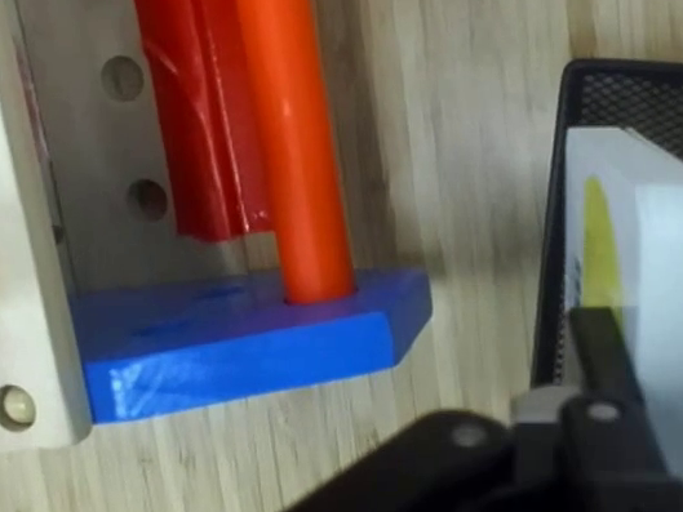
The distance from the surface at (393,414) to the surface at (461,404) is 25 mm.
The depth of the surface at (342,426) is 342 mm.
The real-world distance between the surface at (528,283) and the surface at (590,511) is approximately 221 mm.
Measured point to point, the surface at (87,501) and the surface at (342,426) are 107 mm apart.
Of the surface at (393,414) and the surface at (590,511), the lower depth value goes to the surface at (590,511).
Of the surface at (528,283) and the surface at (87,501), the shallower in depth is the surface at (528,283).
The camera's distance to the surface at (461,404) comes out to 328 mm.
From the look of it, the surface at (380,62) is 313 mm from the camera.
